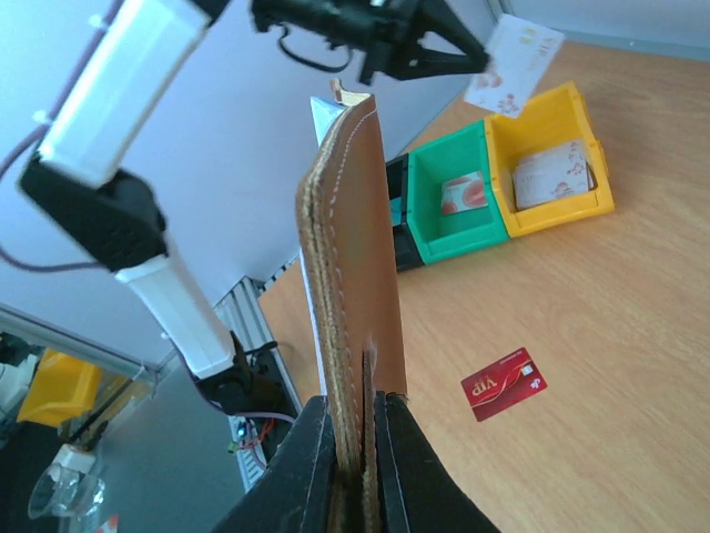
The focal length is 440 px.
Which one is closer up, pixel (31, 31) or pixel (51, 492)?
From the camera's viewpoint, the closer of pixel (31, 31) and pixel (51, 492) is pixel (31, 31).
Is pixel (193, 151) more than 0.59 metres from where the picture was taken?
Yes.
State how much farther from the camera pixel (548, 350) is than pixel (669, 421).
Pixel (548, 350) is more remote from the camera than pixel (669, 421) by 0.093 metres.
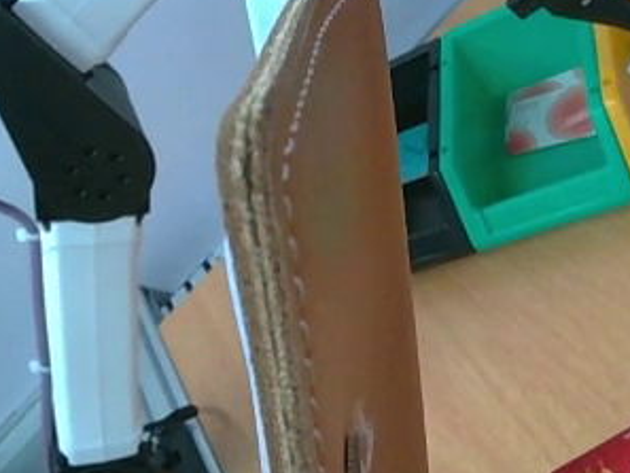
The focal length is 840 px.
Which one is closer up, pixel (467, 414) or pixel (406, 41)?
From the camera's viewpoint, the closer of pixel (467, 414) and pixel (406, 41) is pixel (467, 414).
Is pixel (336, 454) more than 0.04 metres from where the picture was taken?
Yes.
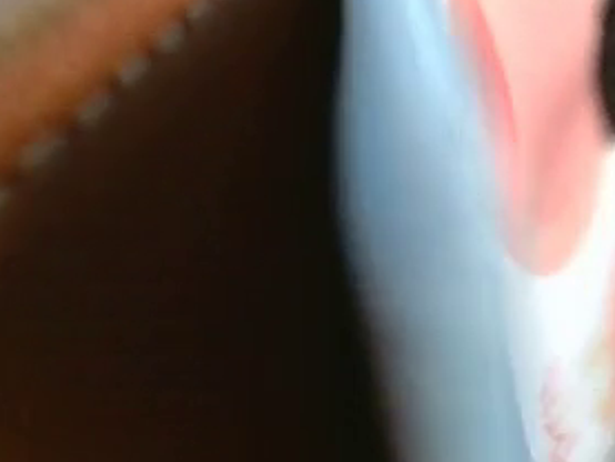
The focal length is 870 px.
Which one is closer up, pixel (374, 121) or pixel (598, 96)?
From the camera's viewpoint, the closer of pixel (374, 121) and pixel (598, 96) is pixel (374, 121).
Is pixel (380, 49) more than 0.1 metres from where the picture was taken?
No.
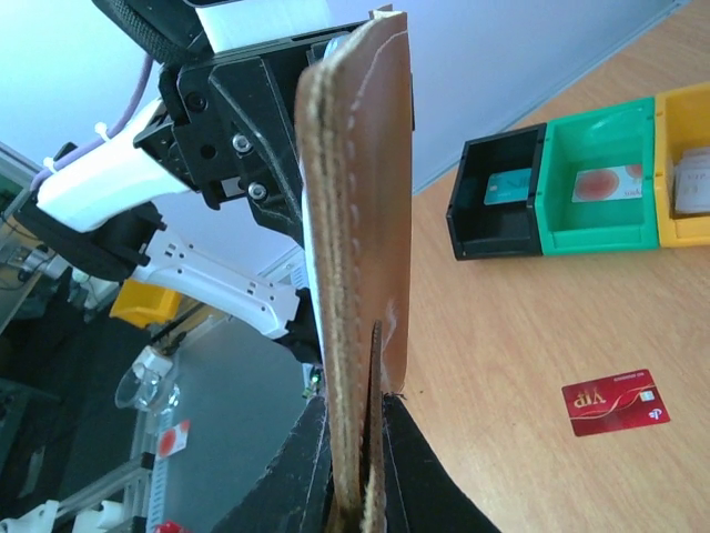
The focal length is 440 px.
Which one is closer up, pixel (367, 452) or pixel (20, 469)?
From the camera's viewpoint, the closer of pixel (367, 452) and pixel (20, 469) is pixel (367, 452).
Is pixel (208, 167) more than 0.09 metres from where the picture was taken?
Yes.
